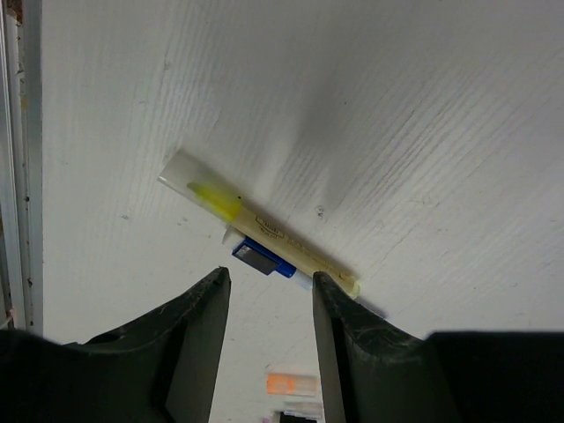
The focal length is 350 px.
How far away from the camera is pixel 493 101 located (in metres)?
0.122

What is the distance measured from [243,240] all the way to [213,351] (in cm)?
5.9

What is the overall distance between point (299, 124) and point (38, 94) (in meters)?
0.114

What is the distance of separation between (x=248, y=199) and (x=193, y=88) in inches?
2.24

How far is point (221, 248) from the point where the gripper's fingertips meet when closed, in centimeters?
5.6

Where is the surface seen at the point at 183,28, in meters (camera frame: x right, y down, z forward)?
(-0.032, -0.065, 0.120)

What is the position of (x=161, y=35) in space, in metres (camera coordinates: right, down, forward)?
(-0.041, -0.064, 0.122)

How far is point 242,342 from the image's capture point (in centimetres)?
27.7

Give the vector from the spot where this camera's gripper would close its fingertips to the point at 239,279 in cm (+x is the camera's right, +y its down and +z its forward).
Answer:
(-1.7, 2.4, 6.9)

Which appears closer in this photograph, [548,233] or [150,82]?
[150,82]

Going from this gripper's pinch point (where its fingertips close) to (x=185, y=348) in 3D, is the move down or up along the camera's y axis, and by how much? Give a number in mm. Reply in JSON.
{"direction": "down", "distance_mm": 17}

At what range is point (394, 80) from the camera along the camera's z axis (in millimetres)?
121

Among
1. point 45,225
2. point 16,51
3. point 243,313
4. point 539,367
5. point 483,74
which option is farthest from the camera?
point 243,313

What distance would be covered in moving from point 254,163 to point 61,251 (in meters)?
0.158

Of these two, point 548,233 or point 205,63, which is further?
point 548,233

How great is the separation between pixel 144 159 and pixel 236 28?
0.077 m

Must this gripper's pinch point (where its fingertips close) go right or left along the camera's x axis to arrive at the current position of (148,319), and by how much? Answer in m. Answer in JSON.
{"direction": "left", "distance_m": 0.021}

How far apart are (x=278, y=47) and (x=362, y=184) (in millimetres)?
68

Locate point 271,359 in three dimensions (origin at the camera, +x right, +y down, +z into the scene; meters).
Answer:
(-0.003, 0.121, 0.290)

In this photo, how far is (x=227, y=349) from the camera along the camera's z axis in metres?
0.290

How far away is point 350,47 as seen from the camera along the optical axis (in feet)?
0.380

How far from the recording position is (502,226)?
159mm

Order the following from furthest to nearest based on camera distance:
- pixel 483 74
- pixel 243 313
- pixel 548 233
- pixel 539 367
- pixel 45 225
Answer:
1. pixel 243 313
2. pixel 45 225
3. pixel 548 233
4. pixel 483 74
5. pixel 539 367

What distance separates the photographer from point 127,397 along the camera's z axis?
61mm

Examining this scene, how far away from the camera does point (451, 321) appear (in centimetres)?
3.3

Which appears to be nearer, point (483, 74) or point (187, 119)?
point (483, 74)

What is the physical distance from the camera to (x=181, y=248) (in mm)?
206
